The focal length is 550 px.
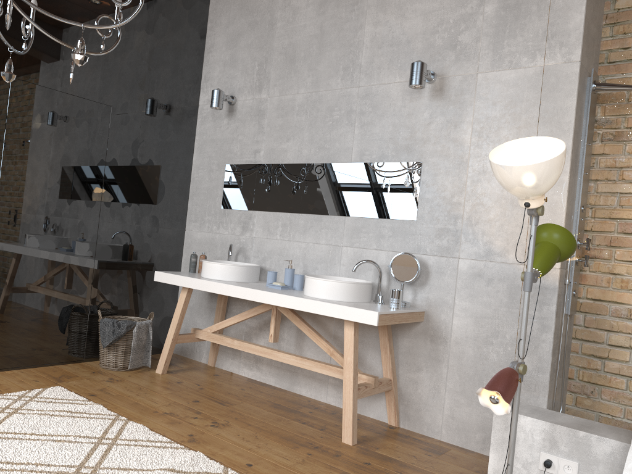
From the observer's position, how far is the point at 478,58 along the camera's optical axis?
333 centimetres

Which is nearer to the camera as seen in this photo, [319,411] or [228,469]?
[228,469]

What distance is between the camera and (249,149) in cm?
449

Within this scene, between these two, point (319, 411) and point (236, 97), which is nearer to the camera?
point (319, 411)

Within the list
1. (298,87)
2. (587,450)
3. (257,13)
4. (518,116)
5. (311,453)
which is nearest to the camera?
(587,450)

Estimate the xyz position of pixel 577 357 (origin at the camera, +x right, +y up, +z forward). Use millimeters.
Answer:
(1097, -505, 2291)

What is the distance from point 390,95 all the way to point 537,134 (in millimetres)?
1421

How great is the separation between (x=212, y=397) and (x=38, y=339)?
54.0 inches

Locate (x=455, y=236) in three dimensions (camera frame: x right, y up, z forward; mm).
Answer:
(848, 2, 3335)

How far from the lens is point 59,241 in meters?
4.02

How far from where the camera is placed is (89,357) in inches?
168

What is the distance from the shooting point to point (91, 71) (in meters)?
4.11

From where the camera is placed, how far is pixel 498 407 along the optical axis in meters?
2.00

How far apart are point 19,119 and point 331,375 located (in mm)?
2722

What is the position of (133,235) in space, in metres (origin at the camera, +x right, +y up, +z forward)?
(-1.50, 0.01, 4.50)

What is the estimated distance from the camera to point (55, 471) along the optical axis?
7.71ft

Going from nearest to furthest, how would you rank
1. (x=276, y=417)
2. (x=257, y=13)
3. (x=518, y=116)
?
(x=518, y=116) → (x=276, y=417) → (x=257, y=13)

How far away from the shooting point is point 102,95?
4201 millimetres

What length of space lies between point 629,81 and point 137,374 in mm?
3572

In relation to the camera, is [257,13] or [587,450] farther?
[257,13]

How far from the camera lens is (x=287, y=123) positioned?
4248 mm

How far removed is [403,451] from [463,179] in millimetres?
1620

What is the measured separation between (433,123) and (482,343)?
1390 mm
